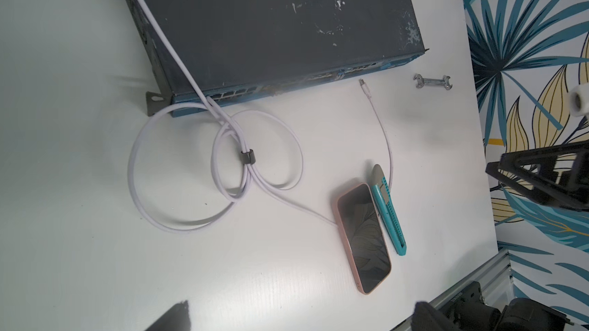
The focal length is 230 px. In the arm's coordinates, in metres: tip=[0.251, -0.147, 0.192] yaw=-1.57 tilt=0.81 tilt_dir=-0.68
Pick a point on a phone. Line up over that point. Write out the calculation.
Phone: pixel (354, 208)
Where the gripper would land: (206, 252)
Gap right in the picture ≈ 0.204 m
Gap up in the picture ≈ 0.045 m
Picture right, in the arm's axes = (cos(yaw), sin(yaw)) = (cos(-1.57), sin(-1.57)) = (0.001, -1.000)
Picture up, in the arm's axes = (-sin(yaw), cos(yaw)) = (1.000, 0.001)
Move = gap right × picture right + gap up × picture up = 0.204 × (0.001, -1.000) + 0.045 × (1.000, 0.001) = (0.045, -0.204) m
New position = tip + move = (0.251, -0.147) + (0.045, -0.204) = (0.296, -0.351) m
Distance to move = √(0.045² + (-0.204)²) = 0.209 m
Lined up before moving (within 0.02 m)? 0.209 ≥ 0.02, so no
